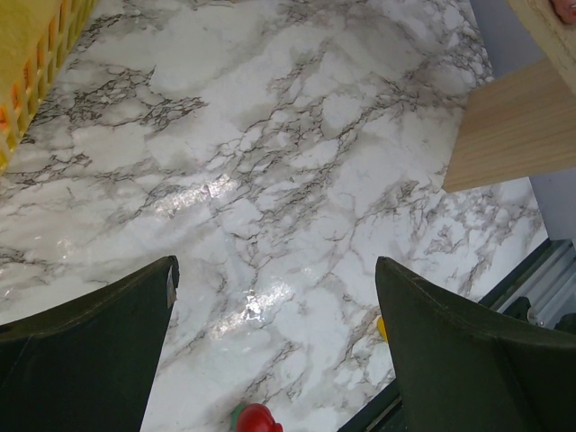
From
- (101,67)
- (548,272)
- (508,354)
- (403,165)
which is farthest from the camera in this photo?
(548,272)

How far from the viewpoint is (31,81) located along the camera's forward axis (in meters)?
0.217

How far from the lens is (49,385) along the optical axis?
0.071m

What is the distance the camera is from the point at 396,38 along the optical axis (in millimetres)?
514

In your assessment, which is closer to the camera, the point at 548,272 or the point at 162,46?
the point at 162,46

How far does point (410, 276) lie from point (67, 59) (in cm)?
33.2

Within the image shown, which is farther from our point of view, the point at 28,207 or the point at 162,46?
the point at 162,46

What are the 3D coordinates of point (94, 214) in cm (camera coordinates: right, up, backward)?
(-16.4, 0.5, -29.4)

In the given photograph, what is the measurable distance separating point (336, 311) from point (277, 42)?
1.044 ft

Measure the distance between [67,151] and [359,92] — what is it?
34.5 cm

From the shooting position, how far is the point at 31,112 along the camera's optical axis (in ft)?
0.848

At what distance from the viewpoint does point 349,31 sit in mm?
467

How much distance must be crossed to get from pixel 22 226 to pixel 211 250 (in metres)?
0.150

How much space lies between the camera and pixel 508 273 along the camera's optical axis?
58.4 cm

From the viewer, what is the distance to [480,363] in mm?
67

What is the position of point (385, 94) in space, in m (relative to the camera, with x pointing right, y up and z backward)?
(0.132, 0.176, -0.488)

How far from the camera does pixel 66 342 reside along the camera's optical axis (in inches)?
3.01

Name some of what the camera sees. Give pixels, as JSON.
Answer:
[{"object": "yellow toy", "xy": [380, 328]}]
